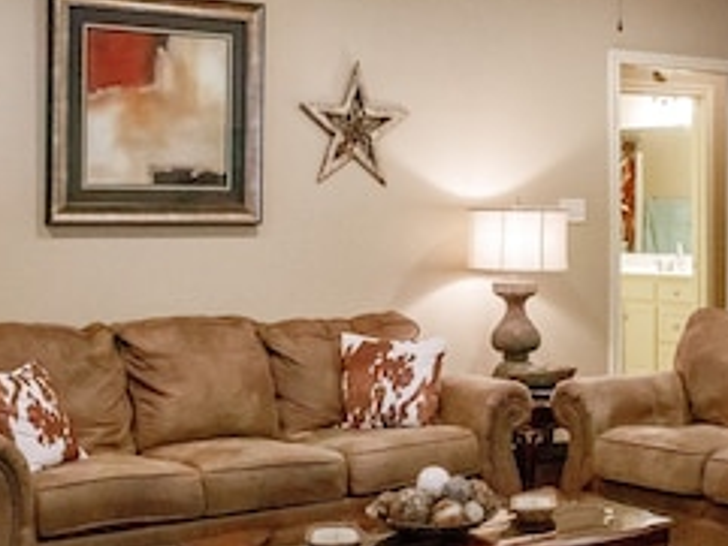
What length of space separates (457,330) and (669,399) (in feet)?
3.87

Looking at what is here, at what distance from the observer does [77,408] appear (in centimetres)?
488

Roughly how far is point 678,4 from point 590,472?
2.76 meters

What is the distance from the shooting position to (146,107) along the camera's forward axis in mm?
5385

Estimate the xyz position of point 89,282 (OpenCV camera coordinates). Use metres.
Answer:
(-1.04, 0.04, 5.33)

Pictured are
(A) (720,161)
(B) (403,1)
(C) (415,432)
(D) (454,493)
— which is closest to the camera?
(D) (454,493)

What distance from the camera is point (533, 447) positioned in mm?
5511

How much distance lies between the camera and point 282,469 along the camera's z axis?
183 inches

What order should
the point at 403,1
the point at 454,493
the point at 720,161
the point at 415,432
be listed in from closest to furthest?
the point at 454,493 → the point at 415,432 → the point at 403,1 → the point at 720,161

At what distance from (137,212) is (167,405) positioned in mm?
803

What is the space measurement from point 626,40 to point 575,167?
0.69 meters

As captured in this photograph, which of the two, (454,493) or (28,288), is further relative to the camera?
(28,288)

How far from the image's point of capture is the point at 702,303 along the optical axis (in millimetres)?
7458

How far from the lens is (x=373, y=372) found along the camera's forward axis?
5300 mm

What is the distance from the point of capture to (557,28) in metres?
6.40

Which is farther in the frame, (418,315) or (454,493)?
(418,315)

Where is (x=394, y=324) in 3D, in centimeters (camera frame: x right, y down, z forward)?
(13, 21, 569)

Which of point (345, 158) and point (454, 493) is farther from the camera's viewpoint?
point (345, 158)

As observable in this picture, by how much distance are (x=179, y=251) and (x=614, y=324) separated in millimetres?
2266

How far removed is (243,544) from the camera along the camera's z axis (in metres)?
3.76

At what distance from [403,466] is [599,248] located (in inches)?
83.7

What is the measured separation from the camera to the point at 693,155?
25.4ft

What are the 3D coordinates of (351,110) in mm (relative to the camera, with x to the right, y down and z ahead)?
(-46, -687, 5840)
